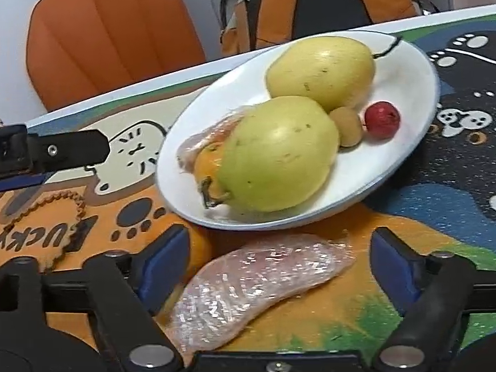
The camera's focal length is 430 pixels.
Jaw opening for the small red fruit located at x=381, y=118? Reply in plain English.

2.4 centimeters wide.

